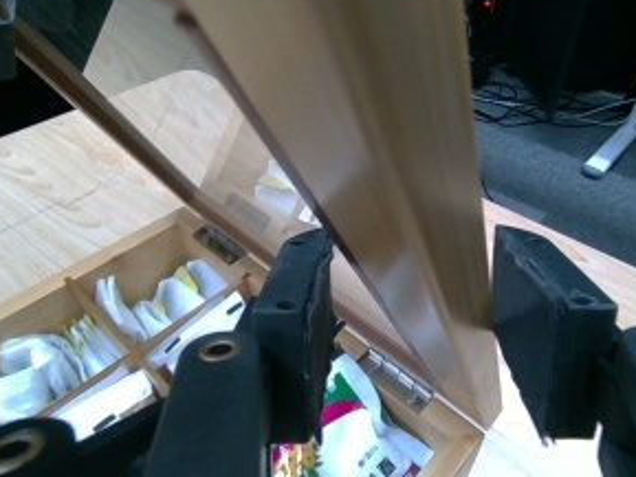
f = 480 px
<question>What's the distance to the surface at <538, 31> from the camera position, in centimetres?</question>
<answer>about 159.6 cm</answer>
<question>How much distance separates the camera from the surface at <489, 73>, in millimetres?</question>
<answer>about 1998 mm</answer>
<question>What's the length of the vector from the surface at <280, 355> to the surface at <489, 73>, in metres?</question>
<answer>about 2.194 m</answer>
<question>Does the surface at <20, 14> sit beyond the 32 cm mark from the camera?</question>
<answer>no</answer>
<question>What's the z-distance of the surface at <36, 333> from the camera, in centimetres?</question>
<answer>about 27.9 cm</answer>
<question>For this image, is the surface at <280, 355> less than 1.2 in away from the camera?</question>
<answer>no</answer>
